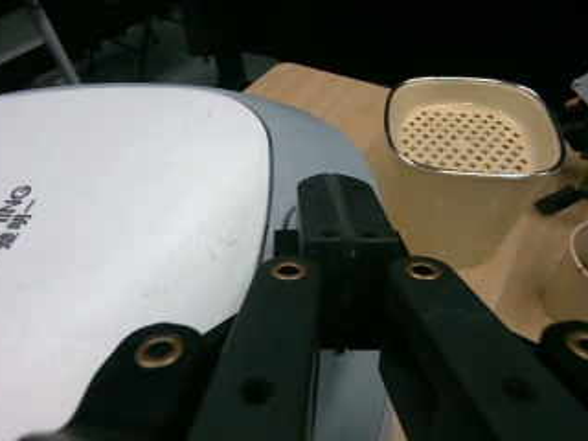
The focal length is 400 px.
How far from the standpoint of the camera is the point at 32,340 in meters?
0.098

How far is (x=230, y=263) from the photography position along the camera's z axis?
10.7cm

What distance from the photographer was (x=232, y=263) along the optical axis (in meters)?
0.105

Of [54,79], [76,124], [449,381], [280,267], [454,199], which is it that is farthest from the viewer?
[54,79]

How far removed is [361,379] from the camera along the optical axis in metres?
0.104

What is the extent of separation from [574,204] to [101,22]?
2.278 m

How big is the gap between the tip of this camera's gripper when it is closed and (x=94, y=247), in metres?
0.070

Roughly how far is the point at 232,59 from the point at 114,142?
62.89 inches

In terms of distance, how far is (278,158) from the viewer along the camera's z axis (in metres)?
0.138

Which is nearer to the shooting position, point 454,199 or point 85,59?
point 454,199

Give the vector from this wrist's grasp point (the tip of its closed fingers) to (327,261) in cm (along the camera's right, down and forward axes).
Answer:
(-0.5, 0.7, -2.8)

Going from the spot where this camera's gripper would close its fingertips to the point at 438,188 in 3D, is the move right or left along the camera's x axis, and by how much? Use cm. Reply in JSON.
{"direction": "right", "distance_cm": 10.4}

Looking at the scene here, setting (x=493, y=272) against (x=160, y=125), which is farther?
(x=493, y=272)

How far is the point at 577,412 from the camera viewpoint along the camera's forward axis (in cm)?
4.6

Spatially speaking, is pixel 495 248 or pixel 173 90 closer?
pixel 173 90

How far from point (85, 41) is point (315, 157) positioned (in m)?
2.347

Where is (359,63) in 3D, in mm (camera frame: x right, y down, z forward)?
(208, -500, 1263)

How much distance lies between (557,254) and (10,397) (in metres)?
0.455

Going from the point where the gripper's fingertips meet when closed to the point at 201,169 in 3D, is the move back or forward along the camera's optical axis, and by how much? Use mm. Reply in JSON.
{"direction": "forward", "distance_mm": 23}

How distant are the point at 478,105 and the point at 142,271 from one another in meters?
0.383

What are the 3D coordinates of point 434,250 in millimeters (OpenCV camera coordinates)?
(136, 29, 383)

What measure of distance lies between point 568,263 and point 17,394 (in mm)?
358

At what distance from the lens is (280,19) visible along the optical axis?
1.445 metres

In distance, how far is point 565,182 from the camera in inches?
18.36

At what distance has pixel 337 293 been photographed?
85 mm

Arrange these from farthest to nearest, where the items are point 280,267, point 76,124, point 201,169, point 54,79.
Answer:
1. point 54,79
2. point 76,124
3. point 201,169
4. point 280,267

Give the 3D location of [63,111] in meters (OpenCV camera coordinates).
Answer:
(-0.095, -0.045, 0.165)
